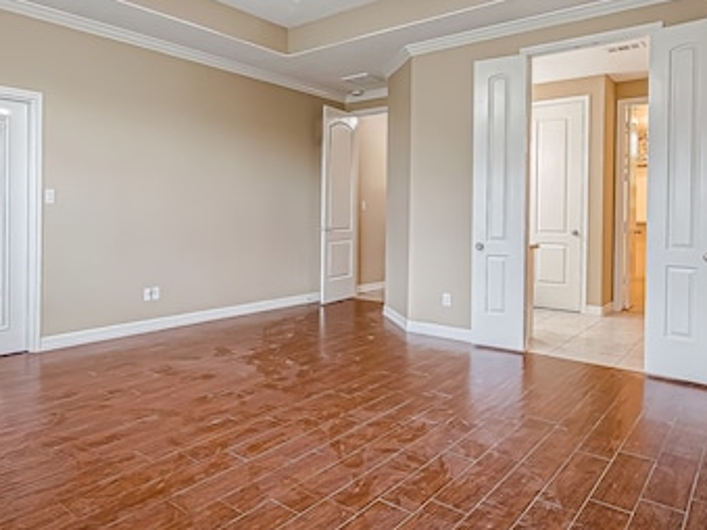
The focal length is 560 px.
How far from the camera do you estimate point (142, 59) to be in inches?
186

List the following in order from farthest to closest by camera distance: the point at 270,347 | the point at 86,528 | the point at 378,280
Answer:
the point at 378,280 → the point at 270,347 → the point at 86,528

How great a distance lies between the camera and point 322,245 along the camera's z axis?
7.04 meters

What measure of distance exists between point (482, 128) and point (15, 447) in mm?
4178

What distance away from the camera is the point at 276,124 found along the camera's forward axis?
631cm

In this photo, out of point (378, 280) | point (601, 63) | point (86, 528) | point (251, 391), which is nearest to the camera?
point (86, 528)

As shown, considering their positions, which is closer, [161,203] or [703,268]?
[703,268]

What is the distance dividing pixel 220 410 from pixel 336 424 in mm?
685

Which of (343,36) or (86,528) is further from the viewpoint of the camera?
(343,36)

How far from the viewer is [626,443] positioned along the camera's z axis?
3.25m

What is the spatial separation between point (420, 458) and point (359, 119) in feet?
18.1

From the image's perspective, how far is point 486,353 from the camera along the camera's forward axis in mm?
4935

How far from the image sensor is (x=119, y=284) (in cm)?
476

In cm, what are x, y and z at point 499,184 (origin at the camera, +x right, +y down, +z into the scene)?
(118, -70, 496)

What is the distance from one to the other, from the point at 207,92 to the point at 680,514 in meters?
4.78

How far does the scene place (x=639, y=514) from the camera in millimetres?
2543

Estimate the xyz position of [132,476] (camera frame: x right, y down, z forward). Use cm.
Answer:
(-99, 93, 243)

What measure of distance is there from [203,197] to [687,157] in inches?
156

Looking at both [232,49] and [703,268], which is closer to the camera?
[703,268]

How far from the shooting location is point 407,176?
564cm

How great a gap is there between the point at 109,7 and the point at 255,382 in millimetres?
3027

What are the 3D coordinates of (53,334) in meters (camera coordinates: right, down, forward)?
(-2.45, 0.57, 4.27)

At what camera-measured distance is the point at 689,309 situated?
432 centimetres
